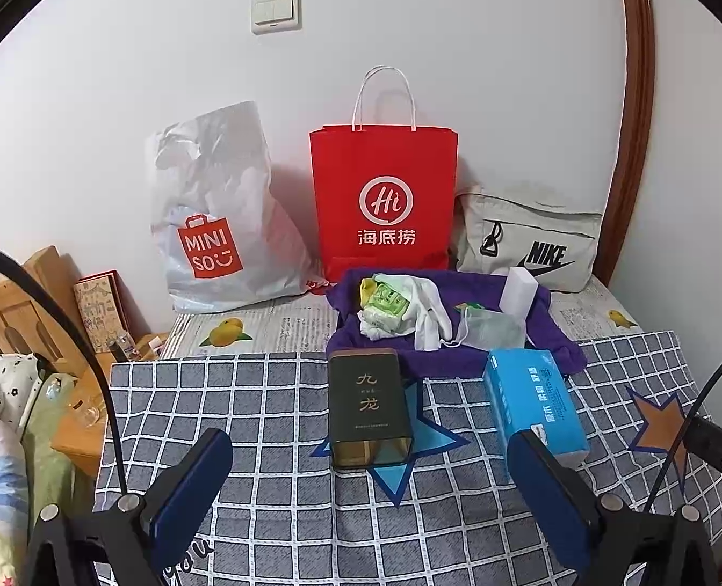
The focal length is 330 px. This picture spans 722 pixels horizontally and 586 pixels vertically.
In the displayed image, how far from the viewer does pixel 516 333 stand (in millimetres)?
453

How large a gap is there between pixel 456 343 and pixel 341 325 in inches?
6.48

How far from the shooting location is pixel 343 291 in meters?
0.524

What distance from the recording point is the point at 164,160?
36.3 centimetres

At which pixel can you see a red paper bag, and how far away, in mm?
(383, 202), 522 mm

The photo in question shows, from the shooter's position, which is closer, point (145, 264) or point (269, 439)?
point (269, 439)

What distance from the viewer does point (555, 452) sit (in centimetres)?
25.5

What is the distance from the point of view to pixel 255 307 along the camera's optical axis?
1.797ft

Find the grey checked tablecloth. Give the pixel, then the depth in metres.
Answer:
[322, 556], 0.227 metres

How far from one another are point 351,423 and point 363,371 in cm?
6.6

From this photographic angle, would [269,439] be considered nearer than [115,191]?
Yes

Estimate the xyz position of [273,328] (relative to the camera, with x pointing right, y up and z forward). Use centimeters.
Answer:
(-13.9, -5.3, 50.6)

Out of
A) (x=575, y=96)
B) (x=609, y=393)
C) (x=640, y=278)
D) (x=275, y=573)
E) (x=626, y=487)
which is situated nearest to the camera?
(x=275, y=573)

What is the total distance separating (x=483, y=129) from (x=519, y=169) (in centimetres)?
12.7

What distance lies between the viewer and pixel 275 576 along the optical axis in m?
0.210

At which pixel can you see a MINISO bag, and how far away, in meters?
(214, 218), 0.422 meters

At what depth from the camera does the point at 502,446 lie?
31.2 cm

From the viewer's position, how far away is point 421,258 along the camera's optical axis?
577 millimetres

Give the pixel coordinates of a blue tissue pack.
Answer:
(534, 403)

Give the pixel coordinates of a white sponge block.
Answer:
[521,293]

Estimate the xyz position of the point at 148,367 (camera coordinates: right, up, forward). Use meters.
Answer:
(-0.309, -0.097, 0.398)

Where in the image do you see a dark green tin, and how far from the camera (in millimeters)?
(368, 408), 308 millimeters

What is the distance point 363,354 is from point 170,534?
1.044 ft
